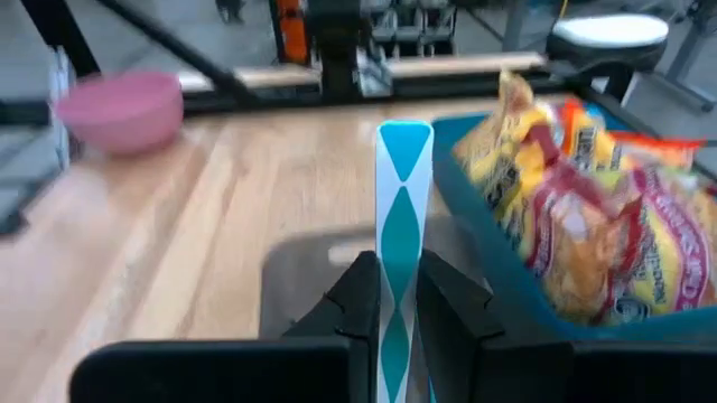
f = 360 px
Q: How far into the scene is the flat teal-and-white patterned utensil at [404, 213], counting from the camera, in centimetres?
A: Its depth is about 9.4 centimetres.
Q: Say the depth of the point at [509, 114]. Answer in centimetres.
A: Roughly 29.9 centimetres.
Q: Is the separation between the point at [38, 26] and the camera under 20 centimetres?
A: no
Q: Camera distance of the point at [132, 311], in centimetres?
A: Somewhere near 29.6 centimetres.
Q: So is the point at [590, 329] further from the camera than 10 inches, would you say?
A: no
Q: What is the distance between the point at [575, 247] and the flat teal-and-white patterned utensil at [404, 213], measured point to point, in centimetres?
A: The distance is about 15.2 centimetres.
